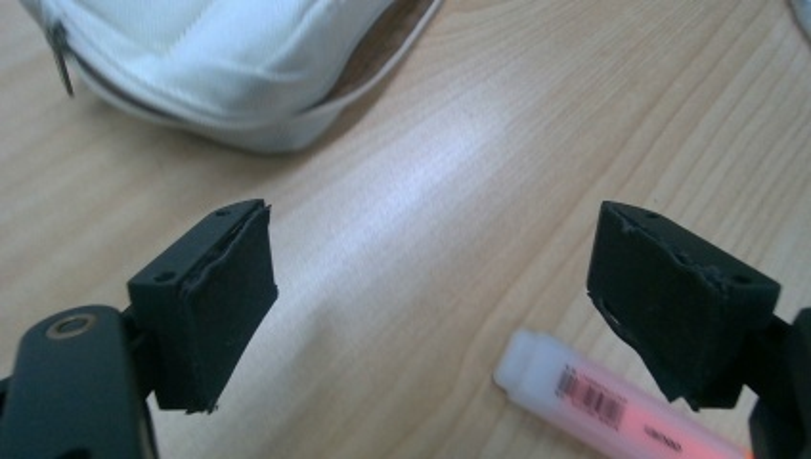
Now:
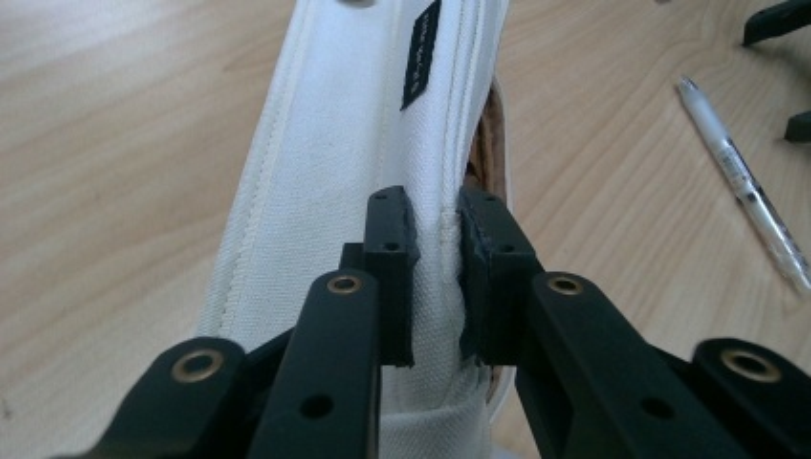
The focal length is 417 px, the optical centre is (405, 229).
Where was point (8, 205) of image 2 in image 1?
[80, 177]
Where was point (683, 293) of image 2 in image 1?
[795, 244]
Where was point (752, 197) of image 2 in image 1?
out of view
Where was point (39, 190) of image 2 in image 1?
[106, 160]
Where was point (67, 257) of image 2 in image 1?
[141, 227]
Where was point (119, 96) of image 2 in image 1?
hidden
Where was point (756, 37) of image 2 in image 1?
out of view
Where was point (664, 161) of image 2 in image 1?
[771, 92]
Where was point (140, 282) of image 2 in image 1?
hidden
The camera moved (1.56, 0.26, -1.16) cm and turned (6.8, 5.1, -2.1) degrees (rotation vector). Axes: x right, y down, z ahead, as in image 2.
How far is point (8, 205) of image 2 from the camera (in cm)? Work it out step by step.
Match in image 1: (80, 177)
Lens distortion: small
Without the rotation = (80, 177) rotated by (-6.8, -5.1, 2.1) degrees = (21, 211)
Disparity in x = 21 - 8 = 13 px
Pixels from centre = 21 - 405 = -384 px
Depth = (focal length * move right - pixels from centre * move ahead) / disparity = (417 * 1.56 - (-384) * (-1.16)) / 13 = (650.52 - 445.44) / 13 = 205.08 / 13 = 15.8 cm
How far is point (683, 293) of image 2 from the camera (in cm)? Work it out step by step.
Match in image 1: (795, 244)
Lens distortion: small
Without the rotation = (795, 244) rotated by (-6.8, -5.1, 2.1) degrees = (733, 304)
Disparity in x = 733 - 683 = 50 px
Pixels from centre = 733 - 405 = 328 px
Depth = (focal length * move right - pixels from centre * move ahead) / disparity = (417 * 1.56 - 328 * (-1.16)) / 50 = (650.52 - (-380.48)) / 50 = 1031 / 50 = 20.6 cm
